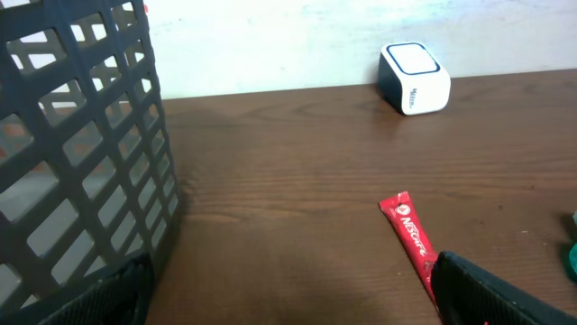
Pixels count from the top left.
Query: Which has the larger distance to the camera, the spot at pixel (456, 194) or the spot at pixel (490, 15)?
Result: the spot at pixel (490, 15)
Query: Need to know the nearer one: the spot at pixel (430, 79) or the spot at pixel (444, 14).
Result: the spot at pixel (430, 79)
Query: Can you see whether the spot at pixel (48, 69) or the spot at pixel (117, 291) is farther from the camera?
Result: the spot at pixel (48, 69)
